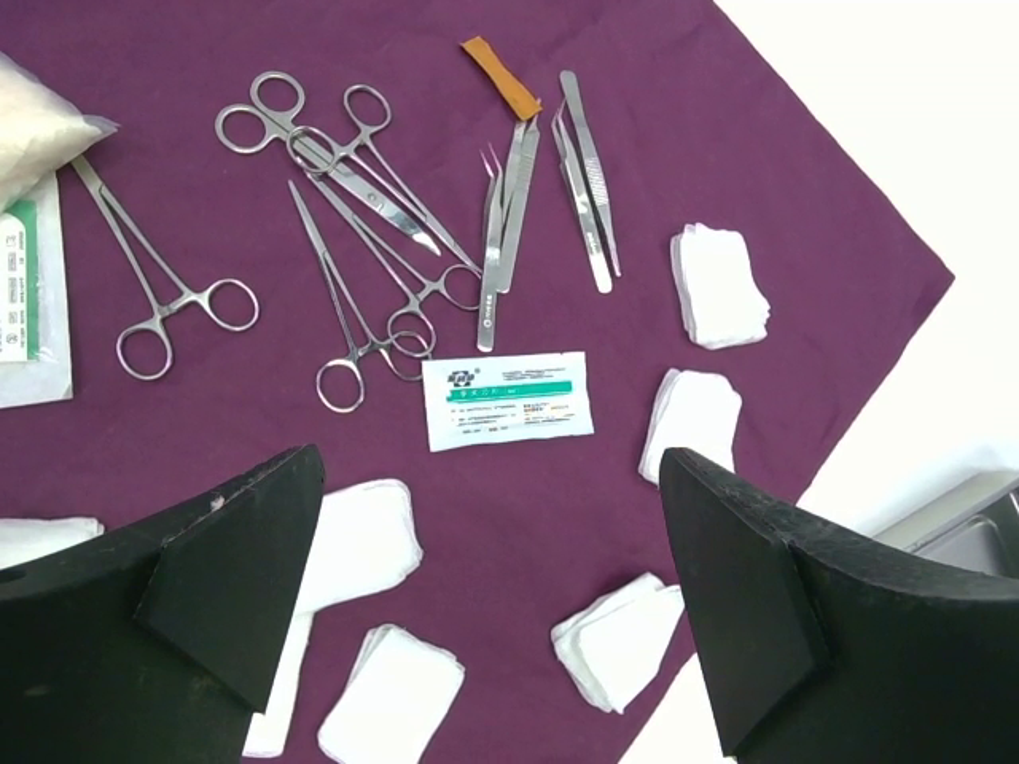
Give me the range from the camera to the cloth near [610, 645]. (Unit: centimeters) Approximately 33.1cm.
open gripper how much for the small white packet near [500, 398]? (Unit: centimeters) My estimate is 4.6cm.
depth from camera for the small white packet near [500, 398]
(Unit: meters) Close to 0.344m.
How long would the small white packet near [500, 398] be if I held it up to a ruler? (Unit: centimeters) Looks like 9.2cm.
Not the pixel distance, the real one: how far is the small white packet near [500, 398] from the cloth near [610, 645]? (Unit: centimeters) Close to 14.4cm.
